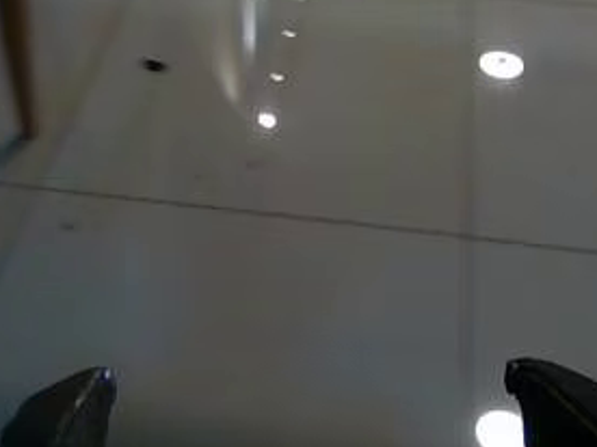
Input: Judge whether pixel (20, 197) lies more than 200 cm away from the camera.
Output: nope
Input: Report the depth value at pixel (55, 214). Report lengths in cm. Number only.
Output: 115.6
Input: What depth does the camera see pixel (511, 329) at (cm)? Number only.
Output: 104.5
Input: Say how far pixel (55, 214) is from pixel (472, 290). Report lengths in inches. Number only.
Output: 21.3
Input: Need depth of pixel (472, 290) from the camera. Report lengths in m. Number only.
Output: 1.086
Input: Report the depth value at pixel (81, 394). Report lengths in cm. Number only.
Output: 9.9
